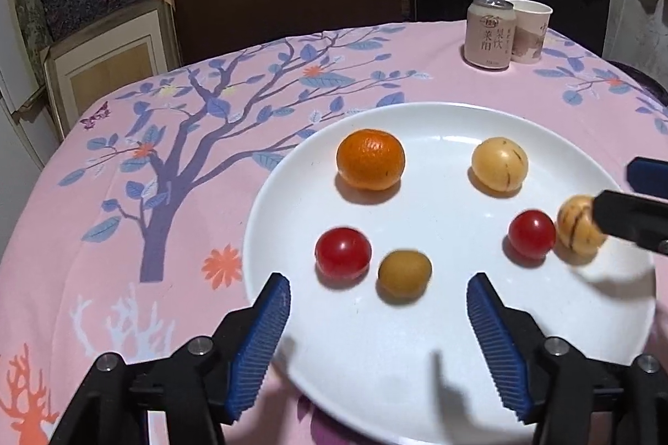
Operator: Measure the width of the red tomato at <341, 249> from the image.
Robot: 3.1 cm.
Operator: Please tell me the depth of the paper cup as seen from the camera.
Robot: 37.1 cm.
